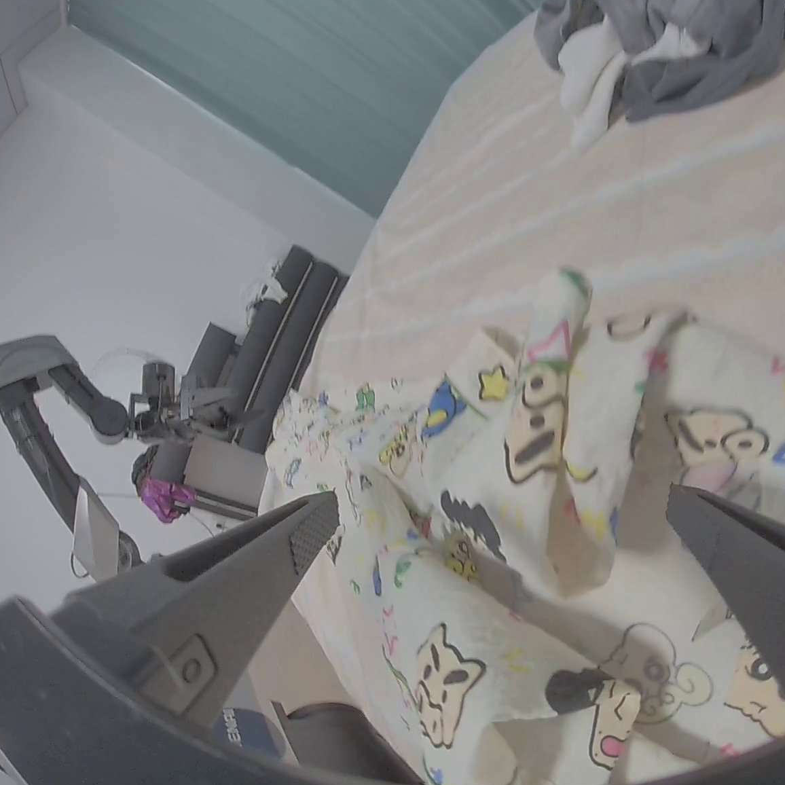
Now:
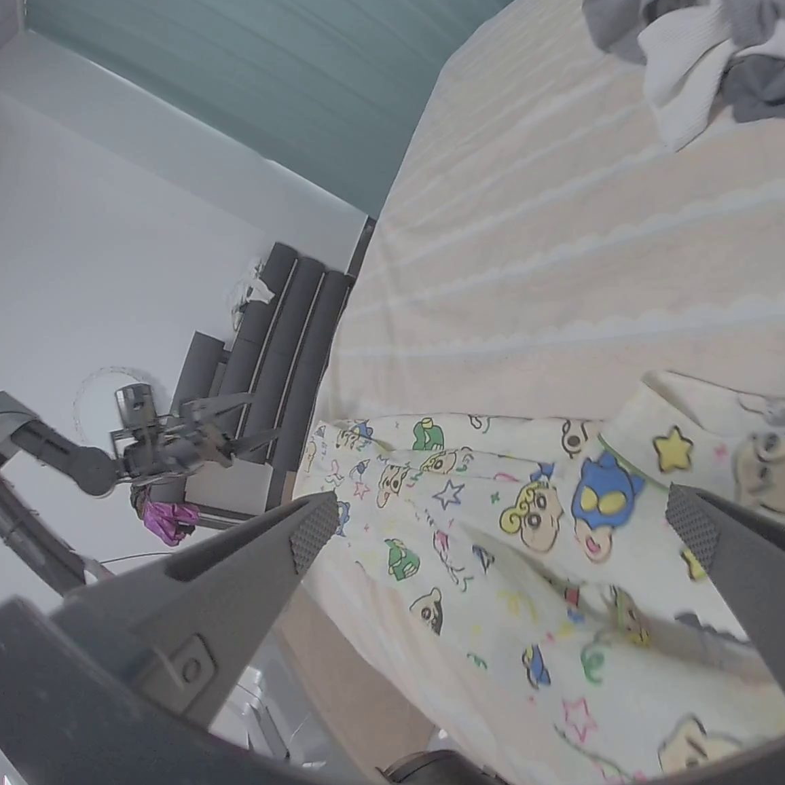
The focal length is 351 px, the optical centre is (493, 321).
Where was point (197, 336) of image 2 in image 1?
[211, 327]
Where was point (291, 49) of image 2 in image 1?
[316, 65]
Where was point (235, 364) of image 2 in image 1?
[245, 357]
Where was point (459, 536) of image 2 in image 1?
[356, 471]
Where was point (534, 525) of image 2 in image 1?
[399, 454]
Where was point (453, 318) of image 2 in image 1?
[403, 303]
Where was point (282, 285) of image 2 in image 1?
[295, 286]
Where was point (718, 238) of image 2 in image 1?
[587, 221]
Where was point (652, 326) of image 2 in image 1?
[524, 298]
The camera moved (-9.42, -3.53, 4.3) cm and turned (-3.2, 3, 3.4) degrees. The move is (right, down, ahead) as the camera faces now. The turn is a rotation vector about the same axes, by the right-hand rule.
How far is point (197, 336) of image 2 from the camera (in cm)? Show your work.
Match in image 1: (211, 327)
Lens distortion: too large to triangulate
Depth: about 146.2 cm
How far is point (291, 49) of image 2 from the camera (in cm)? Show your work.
Match in image 1: (316, 65)
Lens distortion: too large to triangulate
Depth: about 120.1 cm
